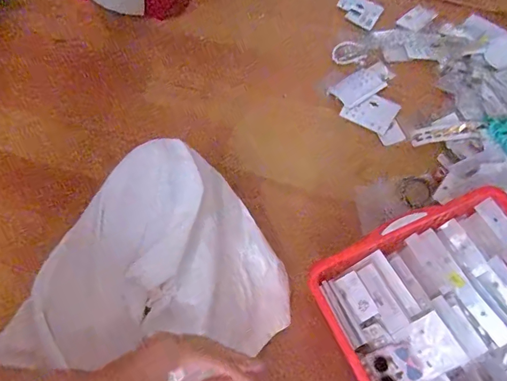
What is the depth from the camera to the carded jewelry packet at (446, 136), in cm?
66.5
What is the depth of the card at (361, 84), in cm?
72.2
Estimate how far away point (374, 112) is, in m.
0.70
